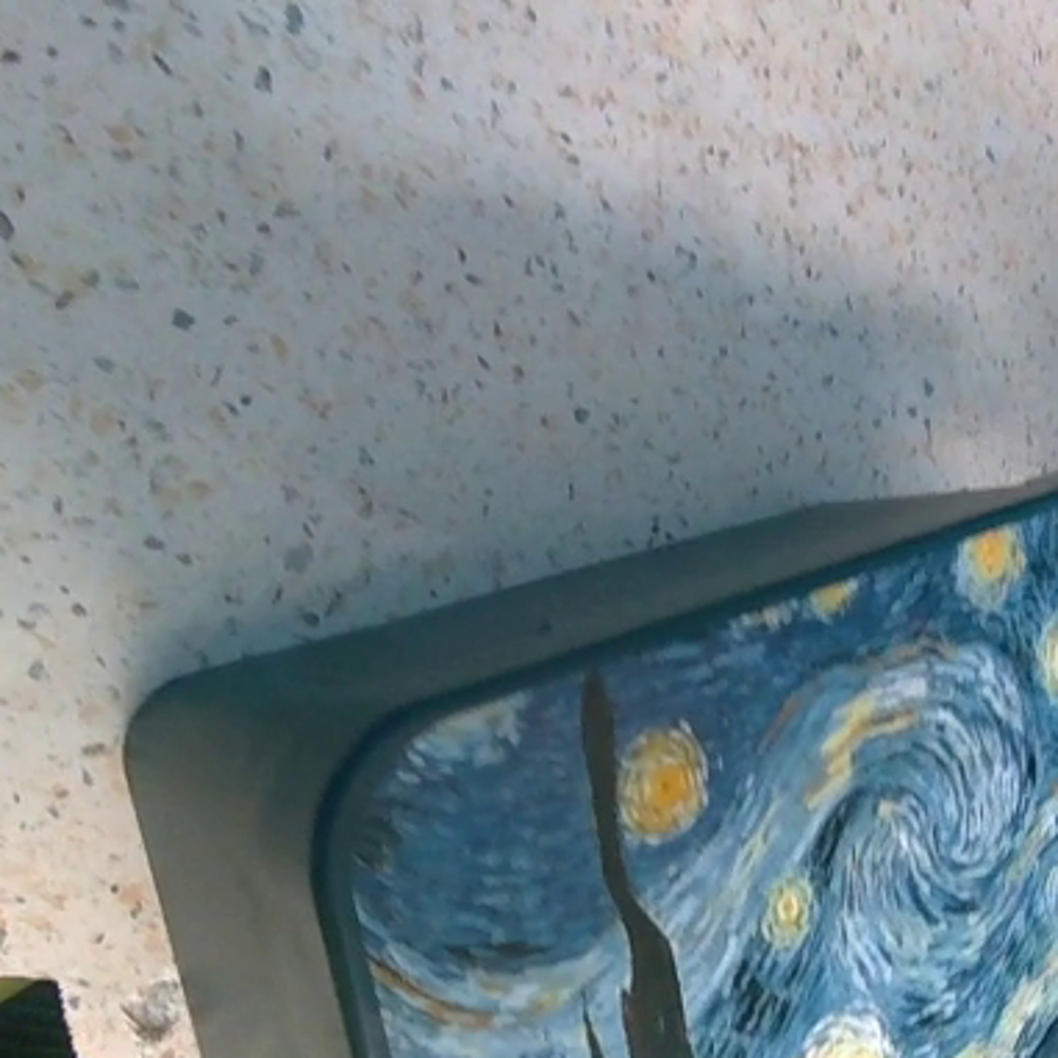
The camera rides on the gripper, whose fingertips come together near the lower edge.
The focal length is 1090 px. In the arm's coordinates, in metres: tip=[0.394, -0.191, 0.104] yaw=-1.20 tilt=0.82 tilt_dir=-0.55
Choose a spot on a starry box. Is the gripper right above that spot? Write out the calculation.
Starry box: pixel (687, 923)
Where the gripper would land: (481, 987)
Gap right in the image ~ 0.026 m
Gap up in the image ~ 0.002 m
Image right, in the arm's axes = (cos(yaw), sin(yaw)) = (cos(-1.20), sin(-1.20)) = (0.362, -0.932)
Image up, in the arm's axes = (-sin(yaw), cos(yaw)) = (0.932, 0.362)
Move = gap right * image right + gap up * image up = 0.026 * (0.362, -0.932) + 0.002 * (0.932, 0.362) = (0.011, -0.024) m
New position = tip + move = (0.394, -0.191) + (0.011, -0.024) = (0.405, -0.215) m
Length of the move = sqrt(0.011**2 + (-0.024)**2) = 0.026 m
Lined up (within 0.02 m)? 0.026 >= 0.02, so no
